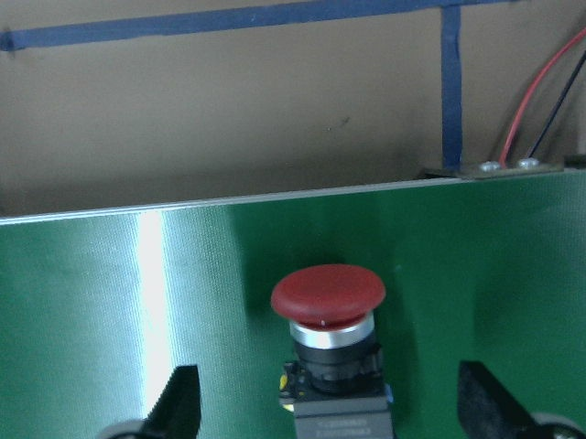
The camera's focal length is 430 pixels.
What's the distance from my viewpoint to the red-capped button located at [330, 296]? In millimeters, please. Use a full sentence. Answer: The z-distance from the camera to the red-capped button located at [330, 296] is 144 mm.
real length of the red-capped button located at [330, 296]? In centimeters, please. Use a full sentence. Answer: Measured along its longest side, the red-capped button located at [330, 296] is about 4.0 cm.
